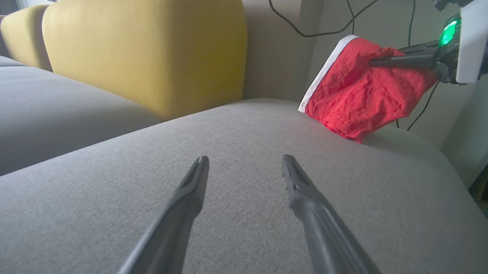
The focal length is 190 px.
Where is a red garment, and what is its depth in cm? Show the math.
Position in the image: (358, 98)
Endpoints: (324, 64), (405, 117)
Apparent size = √((405 − 324)² + (117 − 64)²) = 97 px
Physical size ≈ 15.1 cm
Distance = focal length × physical size / apparent size = 190 × 15.1 / 97 = 29.6 cm
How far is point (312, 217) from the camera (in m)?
0.07
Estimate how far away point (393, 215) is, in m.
0.17
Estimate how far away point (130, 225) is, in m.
0.13
